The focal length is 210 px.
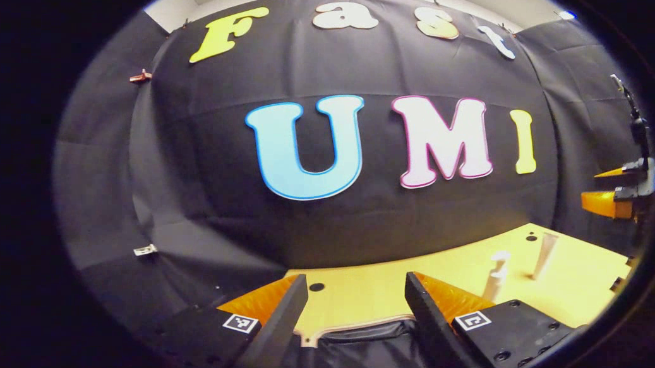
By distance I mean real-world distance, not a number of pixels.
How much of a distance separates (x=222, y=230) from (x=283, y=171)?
0.337 metres

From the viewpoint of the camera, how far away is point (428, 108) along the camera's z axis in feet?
1.676

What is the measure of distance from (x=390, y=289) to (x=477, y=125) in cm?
65.4

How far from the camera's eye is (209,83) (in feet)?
1.634

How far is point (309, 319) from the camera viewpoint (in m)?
0.433

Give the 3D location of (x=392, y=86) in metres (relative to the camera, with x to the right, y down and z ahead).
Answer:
(0.179, -0.325, 0.514)

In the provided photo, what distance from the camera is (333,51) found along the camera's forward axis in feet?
1.658

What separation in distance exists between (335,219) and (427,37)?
818 millimetres

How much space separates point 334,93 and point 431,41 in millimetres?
464

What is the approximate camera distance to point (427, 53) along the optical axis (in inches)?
19.66

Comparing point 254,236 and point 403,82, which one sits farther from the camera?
point 254,236

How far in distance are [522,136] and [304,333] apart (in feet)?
3.510

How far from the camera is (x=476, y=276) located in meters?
0.432

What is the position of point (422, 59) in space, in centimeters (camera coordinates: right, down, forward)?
(29.5, -47.8, 50.1)

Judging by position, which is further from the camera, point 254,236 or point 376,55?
point 254,236

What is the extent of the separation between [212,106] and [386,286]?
80.9 cm

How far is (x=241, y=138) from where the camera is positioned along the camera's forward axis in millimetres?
525

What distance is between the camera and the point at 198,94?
50.0 cm

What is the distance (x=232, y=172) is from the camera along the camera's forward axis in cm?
55.0

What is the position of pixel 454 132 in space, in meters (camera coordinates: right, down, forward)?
(0.379, -0.182, 0.516)
